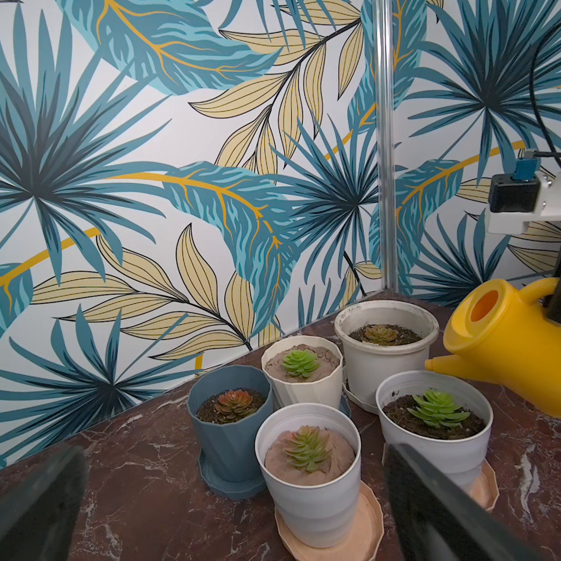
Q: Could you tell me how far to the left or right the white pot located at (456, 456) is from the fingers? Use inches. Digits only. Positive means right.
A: +10.1
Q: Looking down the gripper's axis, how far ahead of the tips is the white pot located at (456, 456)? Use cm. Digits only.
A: 17.3
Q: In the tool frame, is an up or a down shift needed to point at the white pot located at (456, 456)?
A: down
